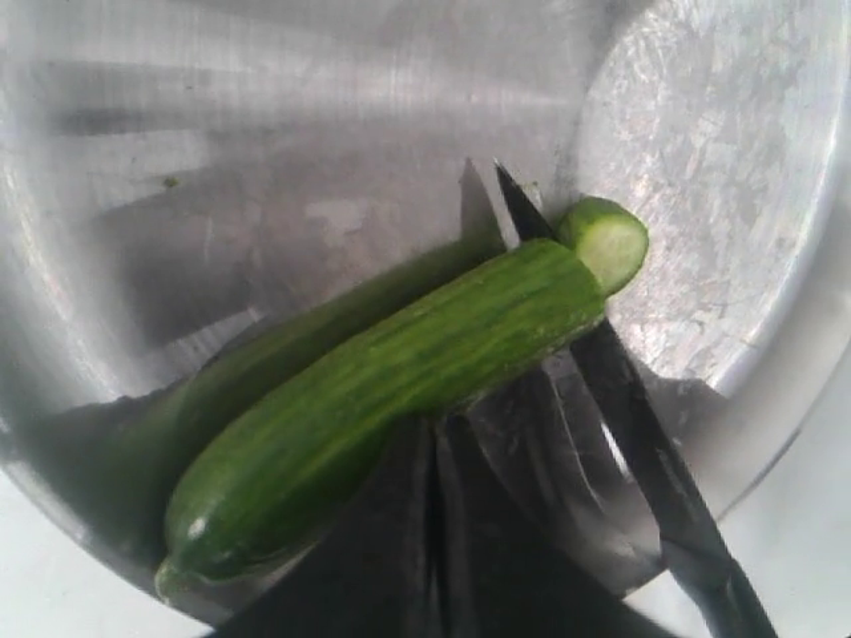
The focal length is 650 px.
In the gripper's forward direction, the gap from the tips to the knife measures 34 mm.
Looking down the gripper's axis, the fingertips are behind the short round slice by 41 mm.
Aiming the tool tip at the plate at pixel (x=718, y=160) without moving forward requires 78 mm right and 42 mm up.
Horizontally, the knife is offset from the gripper to the right.
The horizontal and vertical correction to target the vegetable is 6 mm left and 17 mm up.
In the gripper's forward direction, the gap from the tips to the plate measures 79 mm.
Measured against the claw, the short round slice lies right.
